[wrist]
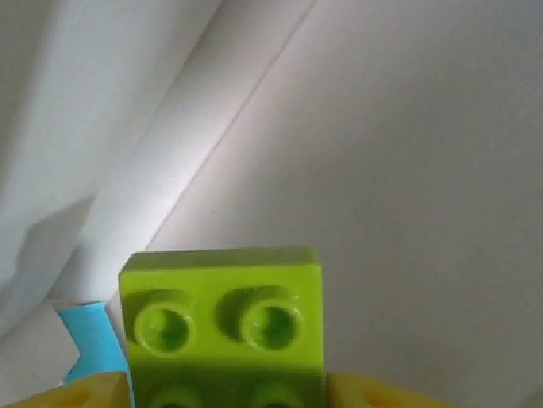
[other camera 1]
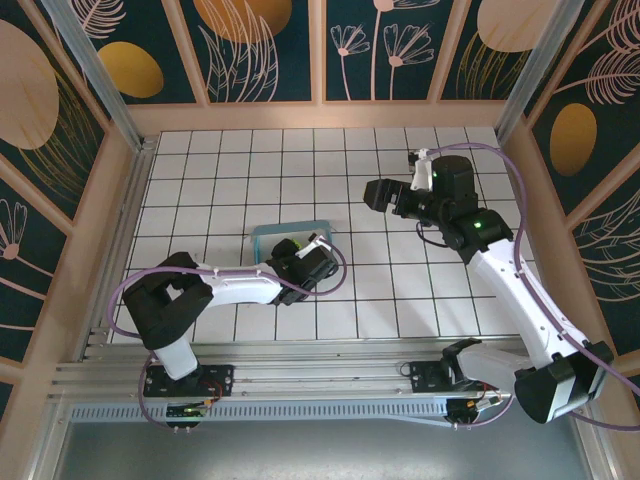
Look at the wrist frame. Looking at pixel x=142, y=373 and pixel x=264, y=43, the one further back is pixel x=264, y=43.
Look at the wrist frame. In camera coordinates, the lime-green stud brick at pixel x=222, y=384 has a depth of 8.5 centimeters.
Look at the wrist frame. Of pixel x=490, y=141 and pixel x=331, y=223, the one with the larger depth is pixel x=331, y=223.
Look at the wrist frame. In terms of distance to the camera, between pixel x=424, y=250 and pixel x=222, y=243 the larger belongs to pixel x=222, y=243.
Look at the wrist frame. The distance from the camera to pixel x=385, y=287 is 14.0 centimeters.
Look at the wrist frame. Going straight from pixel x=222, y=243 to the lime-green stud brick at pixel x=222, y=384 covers 9.6 centimeters.
